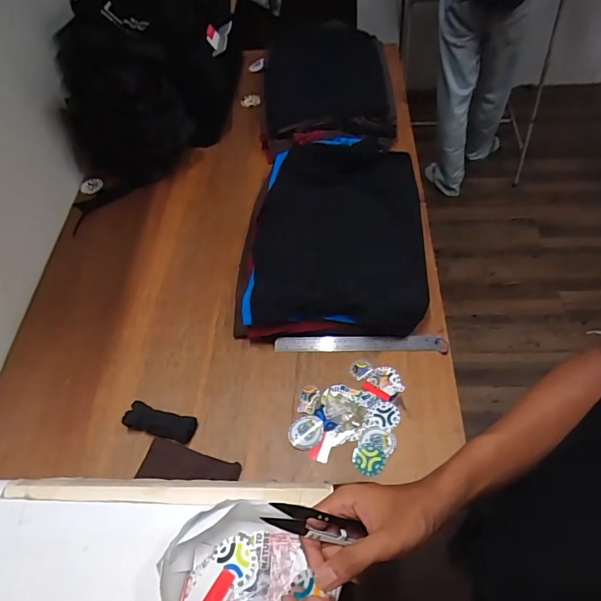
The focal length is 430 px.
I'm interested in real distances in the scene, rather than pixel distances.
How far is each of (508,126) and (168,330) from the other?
7.781 feet

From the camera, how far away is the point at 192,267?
1.016m

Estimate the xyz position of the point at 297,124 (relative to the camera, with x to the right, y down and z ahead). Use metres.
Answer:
(-0.003, -0.439, 1.173)

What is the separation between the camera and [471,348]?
5.522ft

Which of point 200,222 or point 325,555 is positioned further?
point 200,222

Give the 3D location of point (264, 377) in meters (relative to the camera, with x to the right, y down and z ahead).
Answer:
(-0.068, 0.153, 0.823)

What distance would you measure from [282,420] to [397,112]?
994mm

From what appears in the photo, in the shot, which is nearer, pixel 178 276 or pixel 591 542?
pixel 591 542

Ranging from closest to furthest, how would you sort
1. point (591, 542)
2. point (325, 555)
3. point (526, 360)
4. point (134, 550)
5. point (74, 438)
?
point (325, 555)
point (591, 542)
point (134, 550)
point (74, 438)
point (526, 360)

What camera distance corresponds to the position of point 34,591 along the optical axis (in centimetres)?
48.9

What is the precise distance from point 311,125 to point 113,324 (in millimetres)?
686

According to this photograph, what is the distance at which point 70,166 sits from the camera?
3.926ft

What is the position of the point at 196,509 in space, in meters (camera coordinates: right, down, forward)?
(-0.131, 0.267, 0.526)

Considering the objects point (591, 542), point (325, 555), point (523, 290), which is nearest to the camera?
point (325, 555)

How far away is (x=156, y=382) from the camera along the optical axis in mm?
832

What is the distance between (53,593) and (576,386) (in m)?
0.623

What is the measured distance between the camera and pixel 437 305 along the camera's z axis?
908 millimetres

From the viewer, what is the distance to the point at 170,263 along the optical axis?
102.1 cm

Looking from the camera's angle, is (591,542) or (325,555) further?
(591,542)

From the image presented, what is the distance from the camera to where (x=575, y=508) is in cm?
44.5

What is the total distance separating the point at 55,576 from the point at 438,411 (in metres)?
0.610

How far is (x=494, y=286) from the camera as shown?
1886mm

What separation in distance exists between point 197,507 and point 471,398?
1.293m
